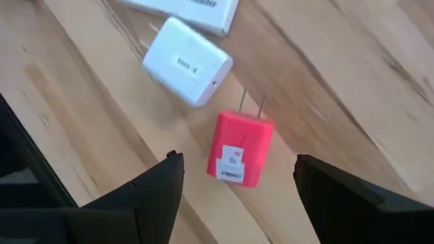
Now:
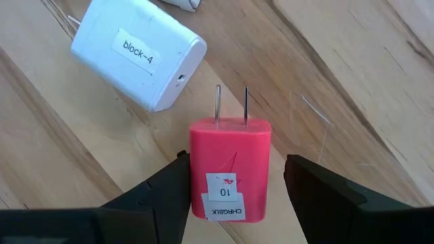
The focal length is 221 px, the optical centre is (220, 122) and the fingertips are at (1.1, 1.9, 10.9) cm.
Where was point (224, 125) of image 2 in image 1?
[243, 116]
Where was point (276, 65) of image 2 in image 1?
[285, 77]
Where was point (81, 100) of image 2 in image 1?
[139, 100]
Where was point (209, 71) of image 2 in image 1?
[235, 81]
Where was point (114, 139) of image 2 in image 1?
[161, 130]
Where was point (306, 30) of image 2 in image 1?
[307, 50]
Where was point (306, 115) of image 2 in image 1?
[307, 114]
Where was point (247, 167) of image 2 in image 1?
[253, 146]
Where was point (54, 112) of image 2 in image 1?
[119, 107]
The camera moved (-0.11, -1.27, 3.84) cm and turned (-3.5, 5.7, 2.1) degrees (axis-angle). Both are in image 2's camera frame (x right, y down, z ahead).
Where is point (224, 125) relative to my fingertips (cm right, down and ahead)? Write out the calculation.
Match in image 1: (243, 116)
Lens distortion: small
With the camera's turn undone = (243, 116) rotated by (3.5, -5.7, -2.1) degrees = (220, 102)
Disparity in y = 102 − 125 = -23 px
Pixels from centre = 102 − 122 = -20 px
Depth = (focal length × move down − pixels from centre × move ahead) / disparity = (221 × (-1.27) − (-20) × 3.84) / (-23) = (-280.67 − (-76.8)) / (-23) = -203.87 / (-23) = 8.9 cm
Right of the camera = (x − centre x) × depth / focal length = (224 − 220) × 8.9 / 221 = 0.2 cm
Down from the camera = (y − centre y) × depth / focal length = (125 − 122) × 8.9 / 221 = 0.1 cm
Offset = (right, down, depth) − fingertips = (0.2, 0.1, 8.9) − (1.1, 1.9, 10.9) = (-0.9, -1.8, -2.0) cm
Between the fingers? no
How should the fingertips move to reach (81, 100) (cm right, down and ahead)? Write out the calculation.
Match in image 1: (139, 100)
Lens distortion: small
With the camera's turn undone = (139, 100) rotated by (3.5, -5.7, -2.1) degrees = (111, 89)
Disparity in x = 111 − 81 = 30 px
Pixels from centre = 111 − 220 = -109 px
Depth = (focal length × move right − pixels from centre × move ahead) / disparity = (221 × (-0.11) − (-109) × 3.84) / 30 = (-24.31 − (-418.56)) / 30 = 394.25 / 30 = 13.1 cm
Right of the camera = (x − centre x) × depth / focal length = (81 − 220) × 13.1 / 221 = -8.2 cm
Down from the camera = (y − centre y) × depth / focal length = (100 − 122) × 13.1 / 221 = -1.3 cm
Offset = (right, down, depth) − fingertips = (-8.2, -1.3, 13.1) − (1.1, 1.9, 10.9) = (-9.3, -3.2, 2.2) cm
Between the fingers? no
